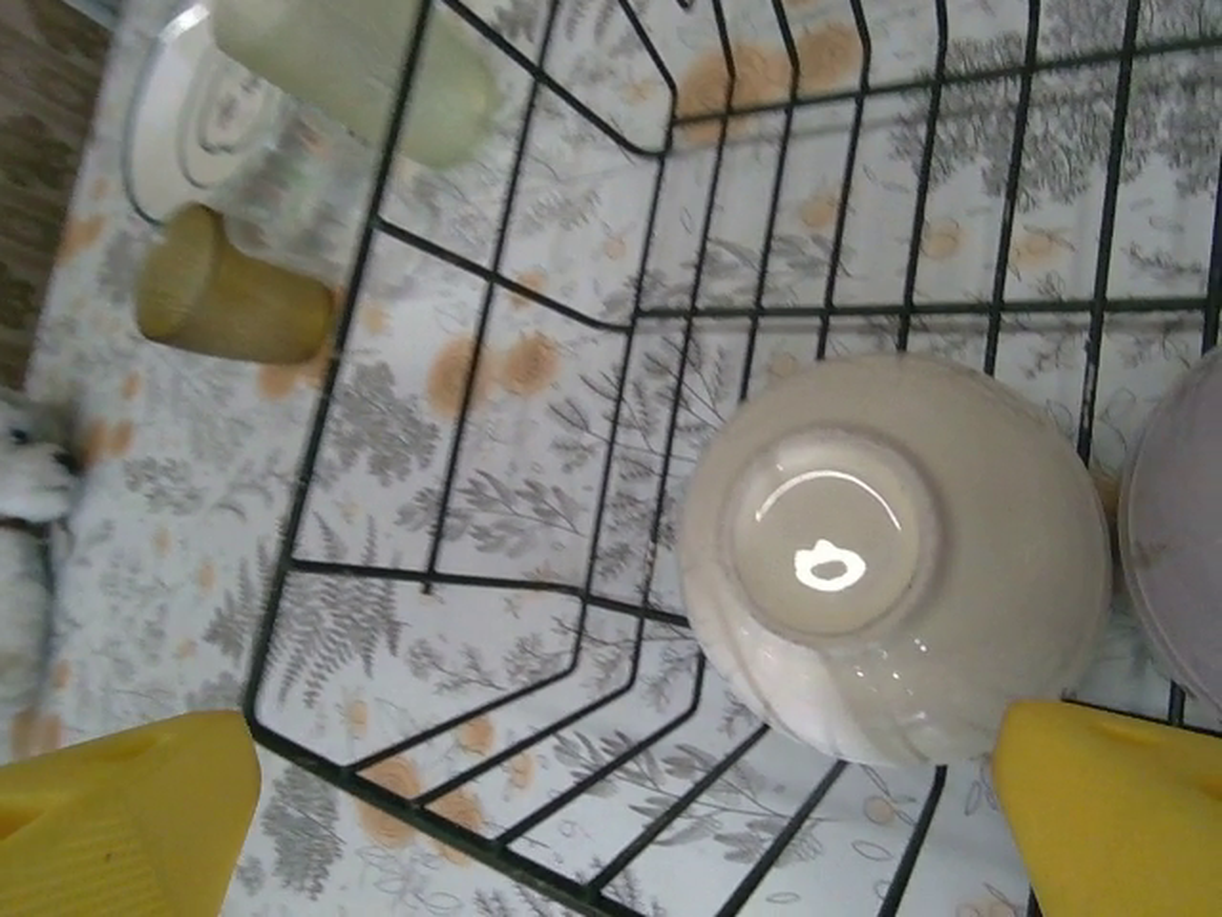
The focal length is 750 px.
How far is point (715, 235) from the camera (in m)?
0.303
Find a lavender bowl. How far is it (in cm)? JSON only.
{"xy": [1173, 478], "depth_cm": 14.9}
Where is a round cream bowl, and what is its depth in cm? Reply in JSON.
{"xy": [898, 554], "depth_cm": 15.3}
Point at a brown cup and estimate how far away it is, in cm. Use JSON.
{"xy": [214, 300], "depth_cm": 34.4}
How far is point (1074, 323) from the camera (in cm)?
22.9
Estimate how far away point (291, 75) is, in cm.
31.4
